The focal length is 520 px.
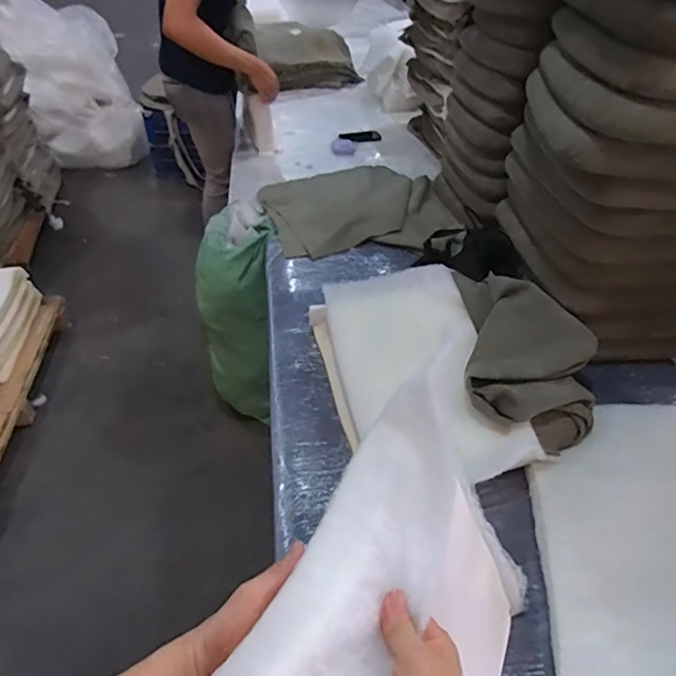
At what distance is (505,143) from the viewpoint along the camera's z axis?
1282 mm

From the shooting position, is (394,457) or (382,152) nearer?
(394,457)

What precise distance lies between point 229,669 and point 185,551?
1335 mm

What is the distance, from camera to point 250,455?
69.19 inches

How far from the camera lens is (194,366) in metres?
1.94

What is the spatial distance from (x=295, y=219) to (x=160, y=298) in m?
0.95

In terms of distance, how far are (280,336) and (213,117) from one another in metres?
1.05

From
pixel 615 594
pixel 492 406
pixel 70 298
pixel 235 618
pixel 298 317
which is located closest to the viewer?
pixel 235 618

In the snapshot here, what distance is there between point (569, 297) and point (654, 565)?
20.41 inches

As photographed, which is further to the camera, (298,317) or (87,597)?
(87,597)

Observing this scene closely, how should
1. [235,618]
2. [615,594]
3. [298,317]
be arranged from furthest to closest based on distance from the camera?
1. [298,317]
2. [615,594]
3. [235,618]

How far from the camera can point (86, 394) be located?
1.97m

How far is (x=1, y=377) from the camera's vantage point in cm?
178.4

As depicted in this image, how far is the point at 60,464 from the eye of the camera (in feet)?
5.77

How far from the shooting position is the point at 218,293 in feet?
4.95

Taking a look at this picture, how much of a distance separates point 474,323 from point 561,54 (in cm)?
53.2

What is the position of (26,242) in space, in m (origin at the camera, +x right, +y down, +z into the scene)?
(-1.468, -0.448, 2.460)

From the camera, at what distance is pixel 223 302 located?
60.15 inches

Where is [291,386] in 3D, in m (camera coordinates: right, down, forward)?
(-0.100, 0.103, 1.116)

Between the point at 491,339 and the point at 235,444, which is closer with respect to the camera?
the point at 491,339

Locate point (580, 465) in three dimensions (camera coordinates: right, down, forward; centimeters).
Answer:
(42.3, 22.3, 91.2)

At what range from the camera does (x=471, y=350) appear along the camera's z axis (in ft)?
3.40

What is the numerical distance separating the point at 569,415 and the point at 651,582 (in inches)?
10.84
